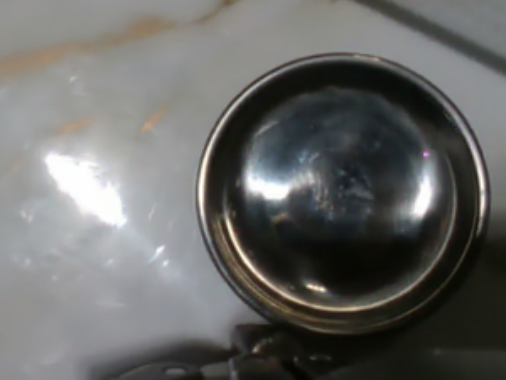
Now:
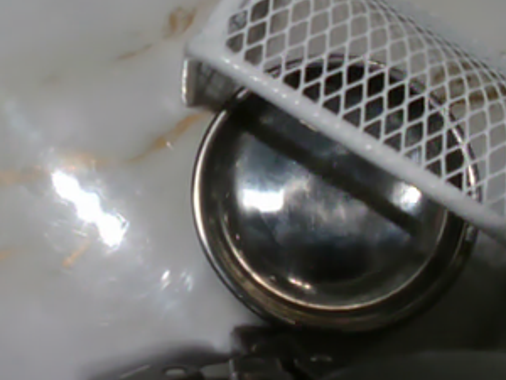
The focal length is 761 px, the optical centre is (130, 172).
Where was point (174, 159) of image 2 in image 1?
[242, 16]
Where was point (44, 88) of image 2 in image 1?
out of view
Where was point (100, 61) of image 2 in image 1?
out of view
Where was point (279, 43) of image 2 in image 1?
out of view
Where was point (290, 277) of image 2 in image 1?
moved
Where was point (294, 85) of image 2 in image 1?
out of view
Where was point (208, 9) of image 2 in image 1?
out of view
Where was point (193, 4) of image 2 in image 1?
out of view
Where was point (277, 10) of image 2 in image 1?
out of view
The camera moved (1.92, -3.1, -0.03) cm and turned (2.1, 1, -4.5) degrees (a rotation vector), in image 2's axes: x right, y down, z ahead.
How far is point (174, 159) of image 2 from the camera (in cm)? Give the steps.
In image 1: (242, 16)
Lens distortion: small
With the camera's turn undone = (242, 16) rotated by (-2.1, -1, 4.5) degrees = (238, 54)
Shift in y = 54 − 159 = -105 px
Pixels from centre = 54 − 172 = -118 px
Depth = (focal length × move down − pixels from centre × move ahead) / shift = (761 × (-3.1) − (-118) × (-0.03)) / (-105) = (-2359.1 − 3.54) / (-105) = -2362.64 / (-105) = 22.5 cm
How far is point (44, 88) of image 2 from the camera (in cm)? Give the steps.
In image 1: out of view, so can't triangulate
Estimated depth ≈ 23.1 cm
